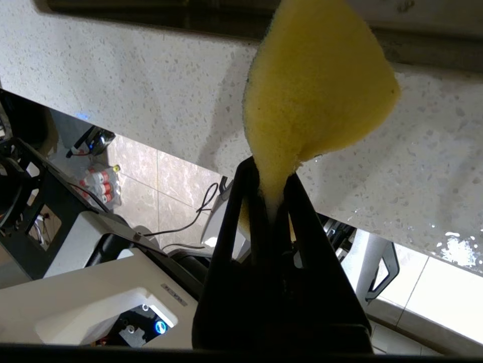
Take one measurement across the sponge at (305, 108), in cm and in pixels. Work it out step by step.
Actual span ≈ 4.1 cm
Endpoints: (257, 54), (341, 148)
Span in pixels = √((341 − 257)² + (148 − 54)²) = 126 px
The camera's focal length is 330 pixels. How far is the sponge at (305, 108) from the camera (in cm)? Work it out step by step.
Distance from the camera = focal length × actual span / span in pixels = 330 × 4.1 / 126 = 10.7 cm
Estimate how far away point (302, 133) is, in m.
0.098
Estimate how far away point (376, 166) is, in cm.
19.3
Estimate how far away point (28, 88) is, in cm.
39.0
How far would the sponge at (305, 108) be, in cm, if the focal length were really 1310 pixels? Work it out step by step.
Distance from the camera = focal length × actual span / span in pixels = 1310 × 4.1 / 126 = 42.6 cm
